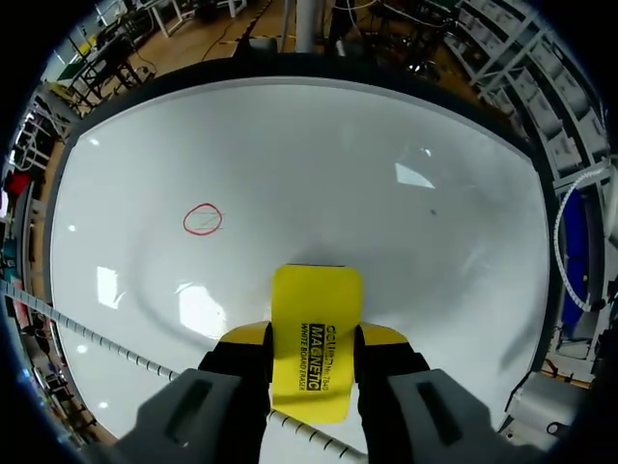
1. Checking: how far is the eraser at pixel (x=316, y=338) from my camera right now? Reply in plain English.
Approximately 9.0 centimetres.
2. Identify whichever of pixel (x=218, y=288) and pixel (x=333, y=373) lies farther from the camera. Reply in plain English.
I think pixel (x=218, y=288).
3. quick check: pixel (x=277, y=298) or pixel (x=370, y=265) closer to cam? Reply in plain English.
Pixel (x=277, y=298), by the look of it.
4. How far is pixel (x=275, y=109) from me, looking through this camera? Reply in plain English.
About 15.6 centimetres.
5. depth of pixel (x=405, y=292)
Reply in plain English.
That's 14.3 centimetres.
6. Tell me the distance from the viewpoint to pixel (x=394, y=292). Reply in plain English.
It's about 14.3 centimetres away.
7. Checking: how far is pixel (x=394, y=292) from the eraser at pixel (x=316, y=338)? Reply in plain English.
Looks like 8.0 centimetres.
